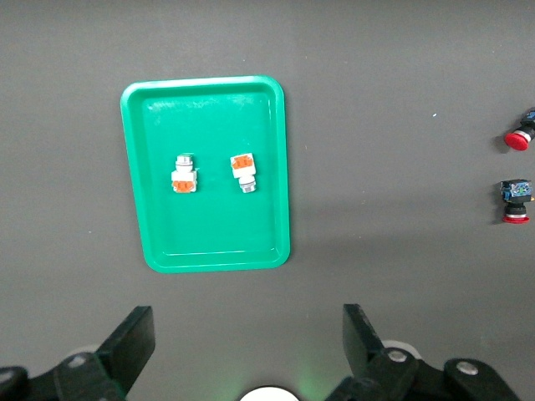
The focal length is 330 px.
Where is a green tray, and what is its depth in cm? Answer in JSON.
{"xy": [218, 227], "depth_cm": 59.9}
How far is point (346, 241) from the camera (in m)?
0.609
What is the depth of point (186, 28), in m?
0.517
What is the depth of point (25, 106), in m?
0.544
